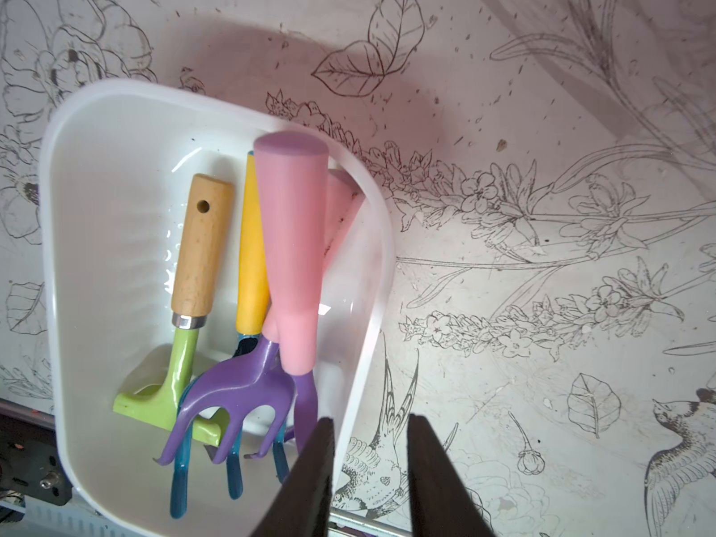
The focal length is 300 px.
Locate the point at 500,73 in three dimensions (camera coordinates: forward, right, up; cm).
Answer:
(15.7, 7.7, 9.7)

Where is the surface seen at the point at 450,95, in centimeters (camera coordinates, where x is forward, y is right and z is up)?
(16.4, 5.2, 8.9)

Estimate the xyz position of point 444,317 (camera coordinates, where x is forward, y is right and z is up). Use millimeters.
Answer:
(199, 58, -30)

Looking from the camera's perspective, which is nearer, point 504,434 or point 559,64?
point 559,64

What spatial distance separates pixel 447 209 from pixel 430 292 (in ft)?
0.17

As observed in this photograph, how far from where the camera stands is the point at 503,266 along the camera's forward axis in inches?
7.25

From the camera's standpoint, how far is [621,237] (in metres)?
0.17

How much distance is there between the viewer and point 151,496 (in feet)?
0.69

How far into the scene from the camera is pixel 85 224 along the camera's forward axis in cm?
16.1

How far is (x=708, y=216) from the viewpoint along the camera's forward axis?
0.522ft

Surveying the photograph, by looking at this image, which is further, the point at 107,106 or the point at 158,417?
the point at 158,417

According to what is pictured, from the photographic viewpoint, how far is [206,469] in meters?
0.22

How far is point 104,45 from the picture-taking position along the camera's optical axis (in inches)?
7.33

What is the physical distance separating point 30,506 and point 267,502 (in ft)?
0.91

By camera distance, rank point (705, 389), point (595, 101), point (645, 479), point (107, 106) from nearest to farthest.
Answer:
point (107, 106) → point (595, 101) → point (705, 389) → point (645, 479)

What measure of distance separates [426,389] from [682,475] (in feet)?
0.61

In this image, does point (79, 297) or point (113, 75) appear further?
point (113, 75)

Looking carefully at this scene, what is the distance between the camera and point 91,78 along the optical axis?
0.19 metres

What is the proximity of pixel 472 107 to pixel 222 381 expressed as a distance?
20.9 cm

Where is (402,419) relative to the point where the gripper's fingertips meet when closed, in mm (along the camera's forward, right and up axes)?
(130, 29, -56)

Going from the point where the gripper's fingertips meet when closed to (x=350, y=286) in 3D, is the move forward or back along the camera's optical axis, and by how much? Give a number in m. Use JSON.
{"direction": "forward", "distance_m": 0.104}

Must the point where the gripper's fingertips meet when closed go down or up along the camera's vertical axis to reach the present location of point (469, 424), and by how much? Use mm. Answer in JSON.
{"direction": "down", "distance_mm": 57}

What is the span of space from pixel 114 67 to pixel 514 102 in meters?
0.24

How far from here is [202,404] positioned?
7.50 inches

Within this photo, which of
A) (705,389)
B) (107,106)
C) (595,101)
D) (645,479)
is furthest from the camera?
(645,479)

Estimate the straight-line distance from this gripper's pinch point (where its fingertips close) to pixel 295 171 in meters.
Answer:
0.08

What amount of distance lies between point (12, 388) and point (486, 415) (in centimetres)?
39.9
